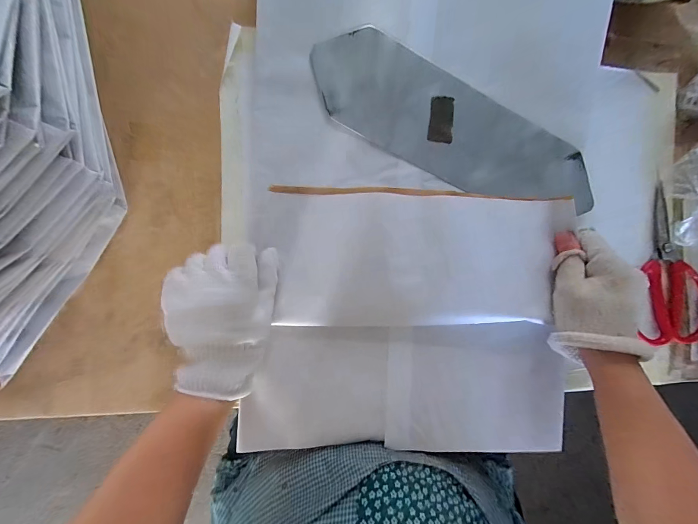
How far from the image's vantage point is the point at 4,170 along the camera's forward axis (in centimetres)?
18.5

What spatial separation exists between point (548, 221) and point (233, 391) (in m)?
0.350

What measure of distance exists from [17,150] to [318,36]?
253 mm

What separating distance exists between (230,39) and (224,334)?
0.288 meters

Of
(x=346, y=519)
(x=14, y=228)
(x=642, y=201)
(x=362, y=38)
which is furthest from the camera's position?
(x=642, y=201)

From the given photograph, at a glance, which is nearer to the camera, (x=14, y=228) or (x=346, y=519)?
(x=14, y=228)

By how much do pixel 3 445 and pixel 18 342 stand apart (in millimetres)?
1014

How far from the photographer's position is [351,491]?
0.933 feet

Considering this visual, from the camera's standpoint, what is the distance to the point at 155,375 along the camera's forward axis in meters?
0.310

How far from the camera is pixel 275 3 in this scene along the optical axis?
0.936ft

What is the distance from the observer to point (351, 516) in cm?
26.9

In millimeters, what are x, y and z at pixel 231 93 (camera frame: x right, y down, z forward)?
(-118, -170, 307)

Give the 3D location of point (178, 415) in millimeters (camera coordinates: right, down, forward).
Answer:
(-147, 133, 263)

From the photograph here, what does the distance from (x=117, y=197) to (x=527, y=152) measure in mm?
417

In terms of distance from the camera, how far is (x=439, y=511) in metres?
0.277

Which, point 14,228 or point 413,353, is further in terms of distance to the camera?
point 413,353

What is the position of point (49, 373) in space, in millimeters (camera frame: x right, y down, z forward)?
(-289, 107, 295)

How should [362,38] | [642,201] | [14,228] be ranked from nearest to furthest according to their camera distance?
[14,228] < [362,38] < [642,201]

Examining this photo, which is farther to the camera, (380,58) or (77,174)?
(380,58)

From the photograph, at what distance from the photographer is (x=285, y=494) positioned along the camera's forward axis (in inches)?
11.87

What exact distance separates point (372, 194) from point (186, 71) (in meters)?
0.227

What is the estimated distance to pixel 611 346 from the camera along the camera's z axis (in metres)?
0.264

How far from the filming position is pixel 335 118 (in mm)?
312
